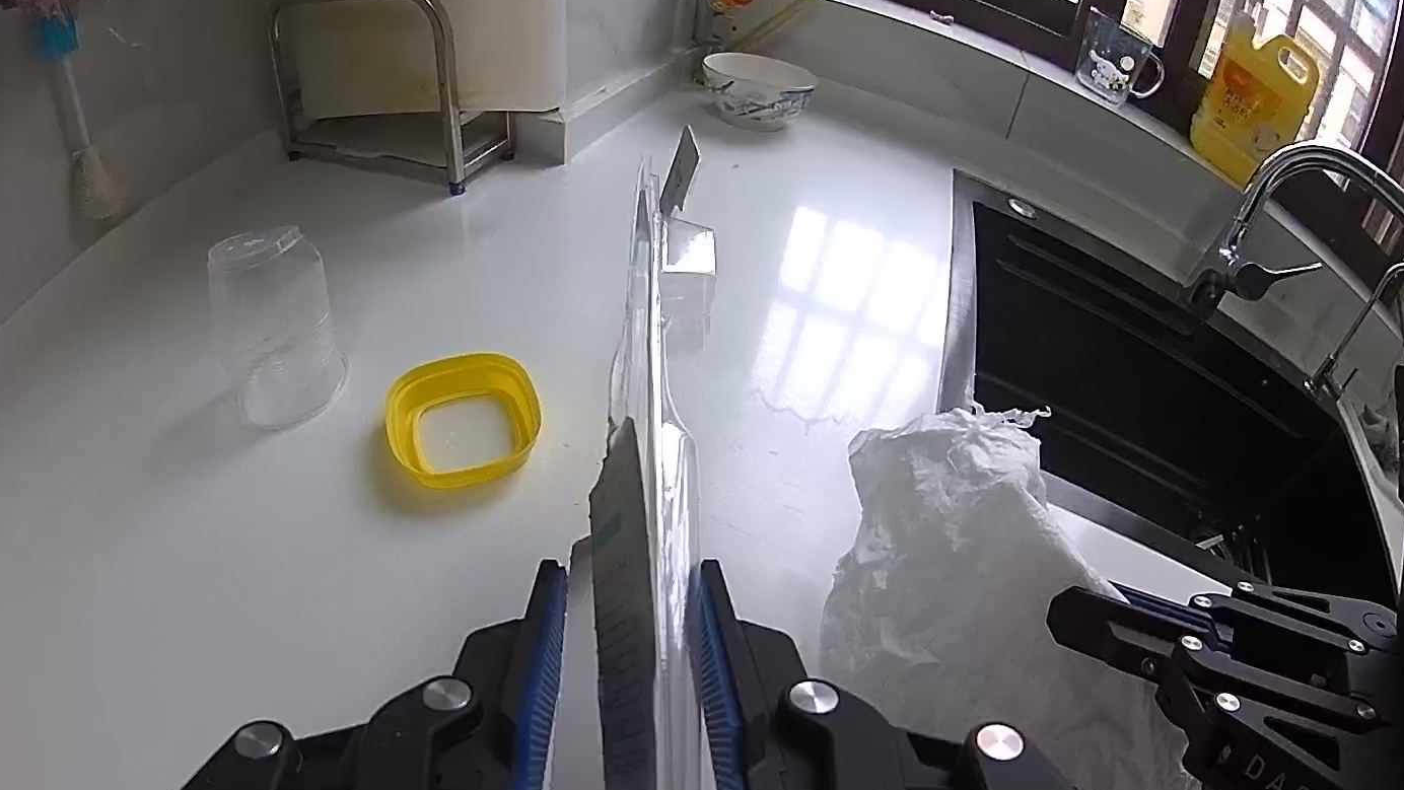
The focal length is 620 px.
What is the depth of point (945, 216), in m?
0.495
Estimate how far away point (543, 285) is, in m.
0.377
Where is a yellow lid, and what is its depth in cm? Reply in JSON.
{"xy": [428, 385], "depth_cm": 30.2}
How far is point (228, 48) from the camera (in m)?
0.379
